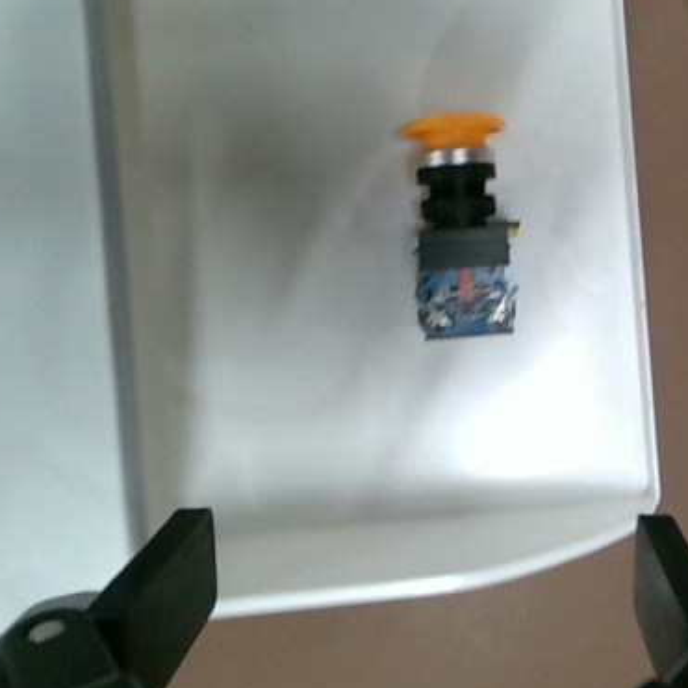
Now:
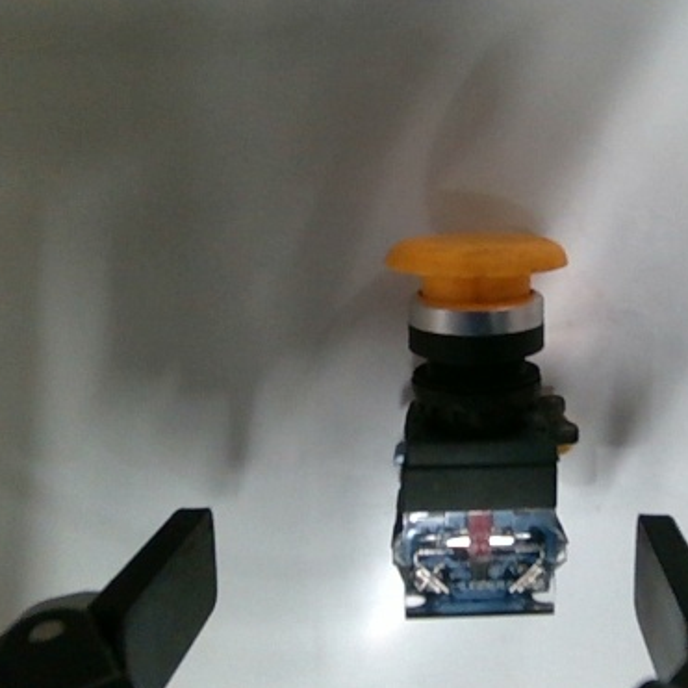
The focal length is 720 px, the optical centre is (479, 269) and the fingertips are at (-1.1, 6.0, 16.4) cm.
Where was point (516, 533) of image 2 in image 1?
[487, 283]
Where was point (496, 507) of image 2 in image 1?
[475, 266]
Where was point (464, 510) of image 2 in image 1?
[457, 269]
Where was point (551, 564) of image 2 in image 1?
[509, 303]
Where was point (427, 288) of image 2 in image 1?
[426, 141]
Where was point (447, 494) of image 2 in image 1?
[446, 259]
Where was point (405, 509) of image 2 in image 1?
[422, 270]
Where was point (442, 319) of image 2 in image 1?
[436, 157]
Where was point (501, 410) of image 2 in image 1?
[473, 210]
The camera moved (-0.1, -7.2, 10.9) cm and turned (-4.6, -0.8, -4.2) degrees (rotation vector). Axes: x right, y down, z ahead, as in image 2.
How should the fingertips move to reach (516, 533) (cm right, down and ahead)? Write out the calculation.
In image 1: (487, 283)
Lens distortion: small
Without the rotation = (487, 283) rotated by (4.6, 0.8, 4.2) degrees = (498, 226)
Disparity in y = 226 - 533 = -307 px
Pixels from centre = 226 - 269 = -43 px
Depth = (focal length * move down - pixels from centre * move ahead) / disparity = (720 * (-7.2) - (-43) * 10.9) / (-307) = (-5184 - (-468.7)) / (-307) = -4715.3 / (-307) = 15.4 cm
Right of the camera = (x - centre x) * depth / focal length = (516 - 479) * 15.4 / 720 = 0.8 cm
Down from the camera = (y - centre y) * depth / focal length = (533 - 269) * 15.4 / 720 = 5.6 cm
Offset = (right, down, depth) - fingertips = (0.8, 5.6, 15.4) - (-1.1, 6.0, 16.4) = (1.9, -0.4, -1.0) cm
Between the fingers? yes
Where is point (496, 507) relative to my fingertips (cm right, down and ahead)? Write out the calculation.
In image 1: (475, 266)
Lens distortion: small
Without the rotation = (475, 266) rotated by (4.6, 0.8, 4.2) degrees = (487, 208)
Disparity in y = 208 - 507 = -299 px
Pixels from centre = 208 - 269 = -61 px
Depth = (focal length * move down - pixels from centre * move ahead) / disparity = (720 * (-7.2) - (-61) * 10.9) / (-299) = (-5184 - (-664.9)) / (-299) = -4519.1 / (-299) = 15.1 cm
Right of the camera = (x - centre x) * depth / focal length = (496 - 479) * 15.1 / 720 = 0.4 cm
Down from the camera = (y - centre y) * depth / focal length = (507 - 269) * 15.1 / 720 = 5.0 cm
Offset = (right, down, depth) - fingertips = (0.4, 5.0, 15.1) - (-1.1, 6.0, 16.4) = (1.5, -1.0, -1.3) cm
Between the fingers? maybe
